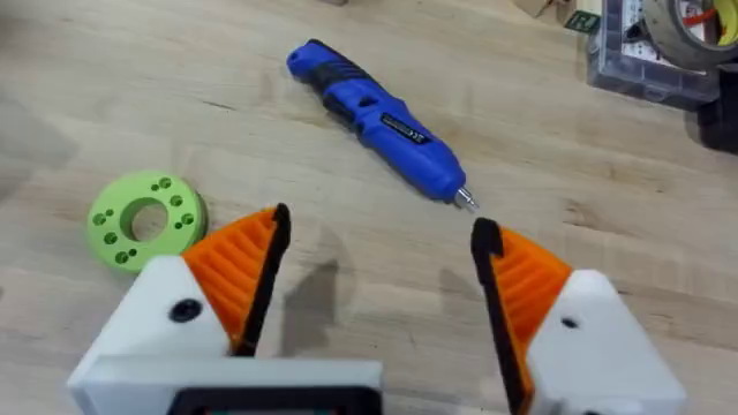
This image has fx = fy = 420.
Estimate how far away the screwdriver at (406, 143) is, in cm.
39.9
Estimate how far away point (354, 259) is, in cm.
37.9
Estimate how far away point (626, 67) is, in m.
0.437
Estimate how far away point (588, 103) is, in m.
0.459
